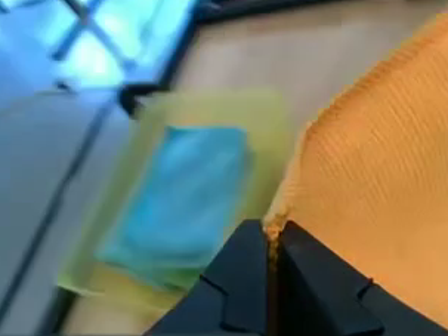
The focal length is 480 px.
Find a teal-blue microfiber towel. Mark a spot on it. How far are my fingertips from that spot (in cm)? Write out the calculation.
Where the fingertips would meet: at (271, 249), depth: about 11.0 cm
Teal-blue microfiber towel: at (175, 225), depth: about 45.3 cm
Ahead = object depth - fingertip depth = 45.3 - 11.0 = 34.3 cm
Right of the fingertips: about -5.9 cm
Down from the fingertips: about 3.7 cm
Straight-line distance = sqrt(ahead^2 + right^2 + down^2) = sqrt(34.3^2 + (-5.9)^2 + 3.7^2) = 35.0 cm
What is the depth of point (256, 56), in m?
0.663
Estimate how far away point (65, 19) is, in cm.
327.8
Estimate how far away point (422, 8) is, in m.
0.572
